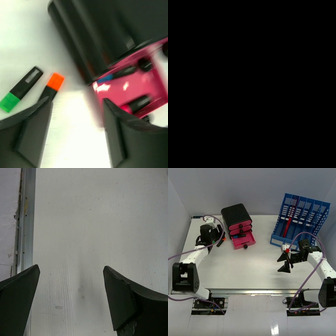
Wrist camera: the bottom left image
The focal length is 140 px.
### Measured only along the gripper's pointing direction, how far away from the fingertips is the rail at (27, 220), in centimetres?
18.9 centimetres

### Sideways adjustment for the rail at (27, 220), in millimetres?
113 millimetres left

